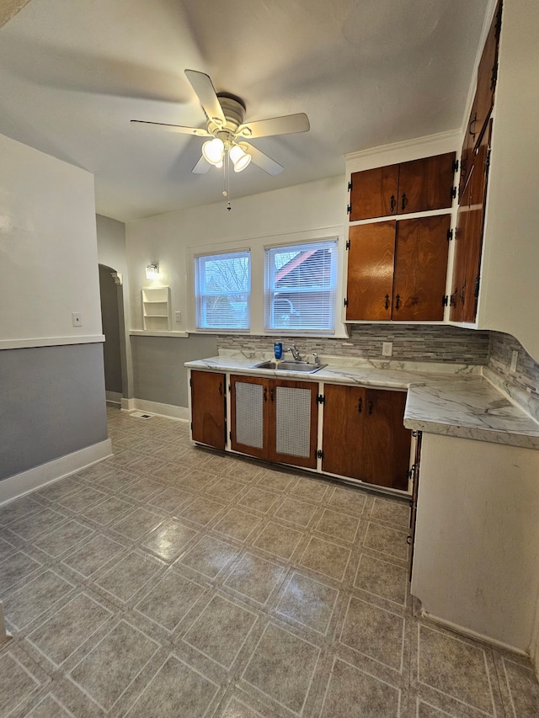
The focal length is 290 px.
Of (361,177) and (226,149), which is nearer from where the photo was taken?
(226,149)

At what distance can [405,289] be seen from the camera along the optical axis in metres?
2.26

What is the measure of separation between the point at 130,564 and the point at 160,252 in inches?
134

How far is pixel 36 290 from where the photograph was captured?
2336mm

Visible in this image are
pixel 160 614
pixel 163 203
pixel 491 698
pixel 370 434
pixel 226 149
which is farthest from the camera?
pixel 163 203

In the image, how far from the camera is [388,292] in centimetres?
232

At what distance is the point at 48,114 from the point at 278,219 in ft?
6.25

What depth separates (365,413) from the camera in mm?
2227

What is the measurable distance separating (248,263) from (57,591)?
9.83 ft

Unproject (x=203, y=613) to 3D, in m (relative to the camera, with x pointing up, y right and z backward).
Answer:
(-1.17, -0.30, -1.36)

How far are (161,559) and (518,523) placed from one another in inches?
68.3

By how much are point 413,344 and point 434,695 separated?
2.08m

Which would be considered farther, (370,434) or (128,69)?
(370,434)

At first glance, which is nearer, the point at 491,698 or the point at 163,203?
the point at 491,698

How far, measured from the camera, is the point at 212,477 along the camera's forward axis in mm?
2545

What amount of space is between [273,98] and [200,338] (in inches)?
99.4

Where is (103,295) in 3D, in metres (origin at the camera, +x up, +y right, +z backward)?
(0.98, -2.55, -4.51)

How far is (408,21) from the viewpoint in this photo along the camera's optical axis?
4.23 feet

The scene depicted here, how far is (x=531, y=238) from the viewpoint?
1056mm

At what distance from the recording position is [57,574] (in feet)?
5.14

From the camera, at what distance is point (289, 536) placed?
185 centimetres

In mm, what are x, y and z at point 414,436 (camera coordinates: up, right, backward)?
(-522, 979, -1985)

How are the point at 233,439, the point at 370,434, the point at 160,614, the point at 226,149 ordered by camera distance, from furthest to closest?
the point at 233,439 → the point at 370,434 → the point at 226,149 → the point at 160,614
